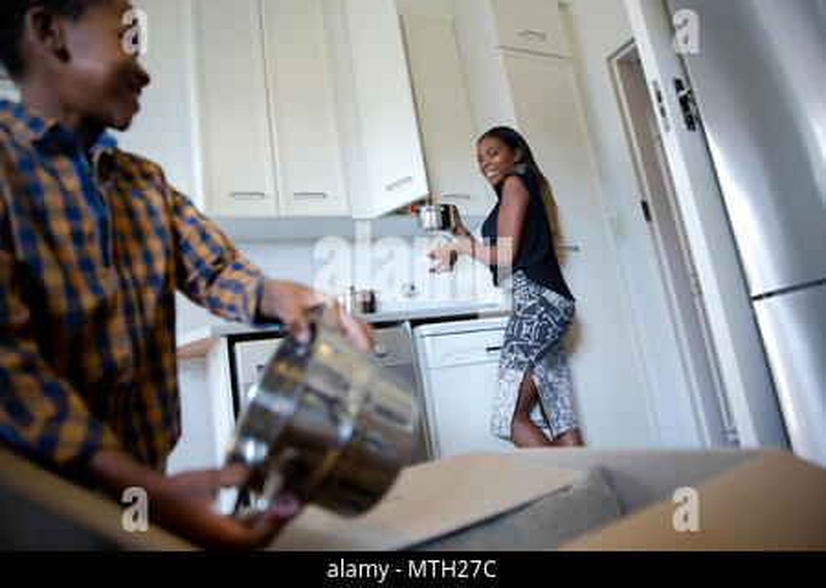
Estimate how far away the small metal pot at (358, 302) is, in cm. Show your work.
Endpoints: (339, 299), (377, 299)
Real size ≈ 13.8 cm
Size in the image = 377 - 339 = 38 px
Focal length ≈ 550 px
Distance = focal length · real size / size in the image = 550 · 13.8 / 38 = 199.7 cm
